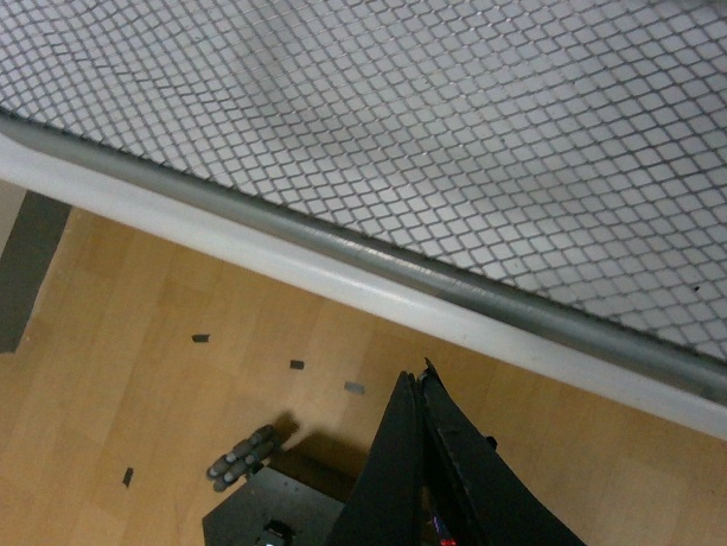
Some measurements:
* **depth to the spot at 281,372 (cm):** 98.3
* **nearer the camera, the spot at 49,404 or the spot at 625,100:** spot at 625,100
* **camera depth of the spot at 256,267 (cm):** 17.8
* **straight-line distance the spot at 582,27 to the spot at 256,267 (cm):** 13.5
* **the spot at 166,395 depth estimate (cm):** 101.2
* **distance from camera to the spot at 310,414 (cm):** 96.7
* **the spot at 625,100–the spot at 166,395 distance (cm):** 105.6
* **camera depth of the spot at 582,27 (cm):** 14.6
